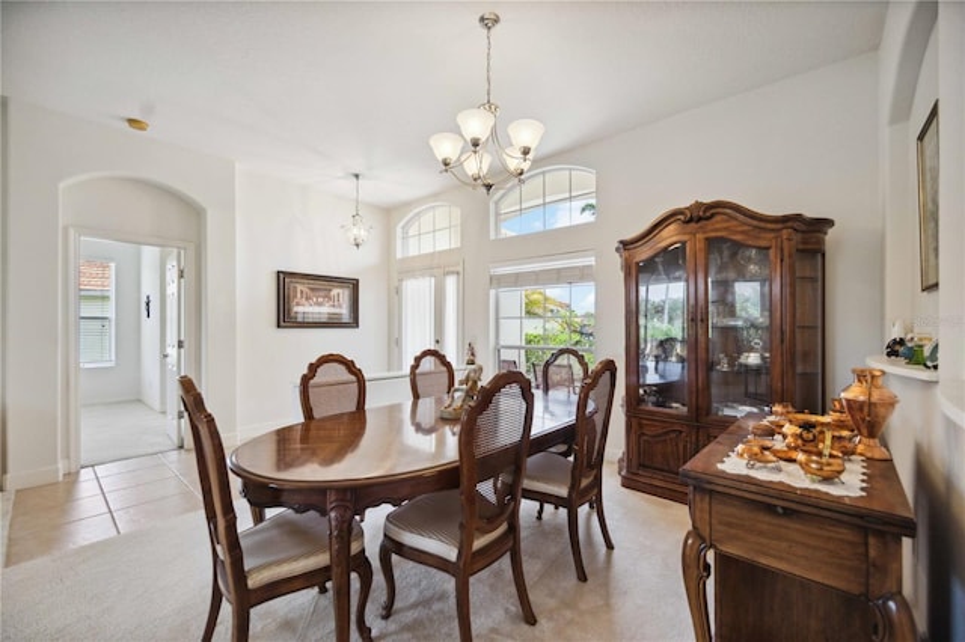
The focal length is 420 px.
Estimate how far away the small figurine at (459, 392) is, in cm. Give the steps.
Endpoints: (480, 364), (444, 419)
Real size ≈ 36.5 cm
Size in the image = √((480 − 444)² + (419 − 364)²) = 66 px
Depth = focal length × real size ÷ size in the image = 420 × 36.5 ÷ 66 = 232.3 cm
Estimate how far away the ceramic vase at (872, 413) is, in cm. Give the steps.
Endpoints: (873, 368), (862, 456)
Real size ≈ 29.1 cm
Size in the image = √((873 − 862)² + (456 − 368)²) = 89 px
Depth = focal length × real size ÷ size in the image = 420 × 29.1 ÷ 89 = 137.3 cm
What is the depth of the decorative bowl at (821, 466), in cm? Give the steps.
Endpoints: (796, 462), (845, 467)
Real size ≈ 13.8 cm
Size in the image = √((845 − 796)² + (467 − 462)²) = 49 px
Depth = focal length × real size ÷ size in the image = 420 × 13.8 ÷ 49 = 118.3 cm
